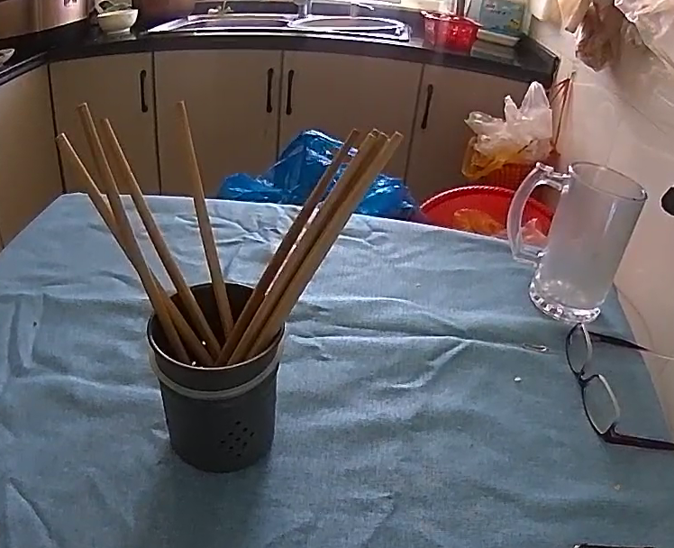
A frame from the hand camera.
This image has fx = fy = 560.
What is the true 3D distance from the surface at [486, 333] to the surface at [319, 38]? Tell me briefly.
113.9 cm
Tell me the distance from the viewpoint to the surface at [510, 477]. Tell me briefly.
Somewhere near 35.9 cm.
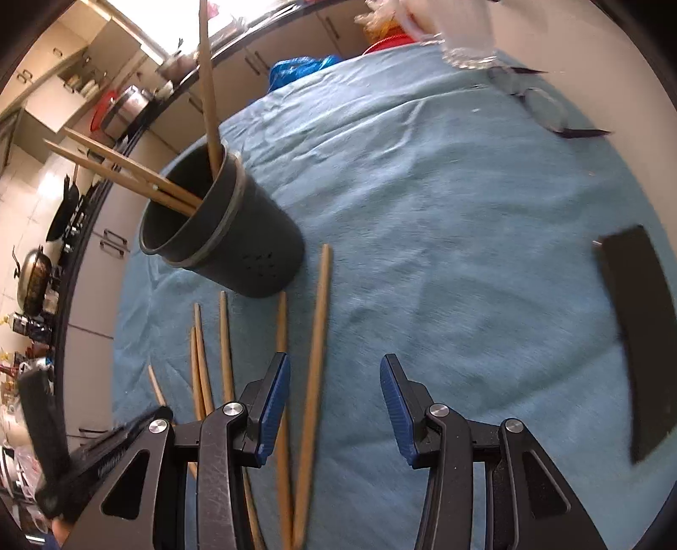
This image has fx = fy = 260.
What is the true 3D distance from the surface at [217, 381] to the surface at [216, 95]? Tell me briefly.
139.7 cm
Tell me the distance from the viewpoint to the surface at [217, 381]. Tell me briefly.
Somewhere near 19.4 cm.
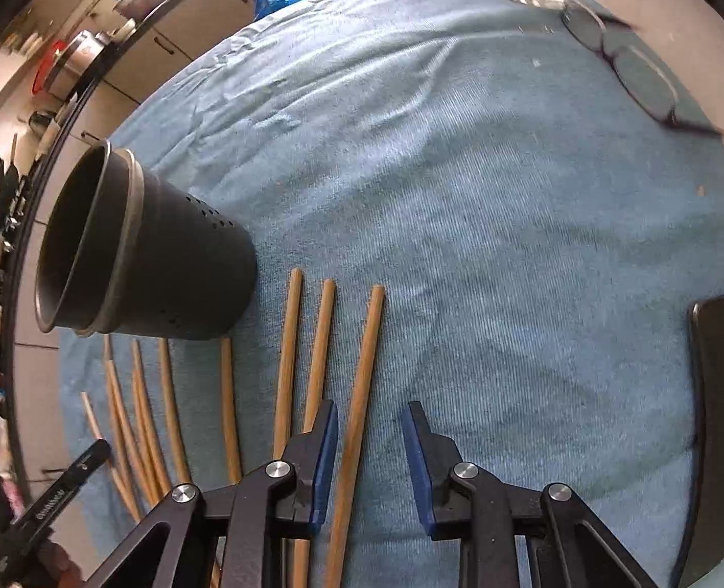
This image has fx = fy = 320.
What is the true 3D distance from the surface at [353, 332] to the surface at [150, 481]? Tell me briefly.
18.8 cm
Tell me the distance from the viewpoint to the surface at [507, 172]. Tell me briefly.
Somewhere near 12.9 cm.
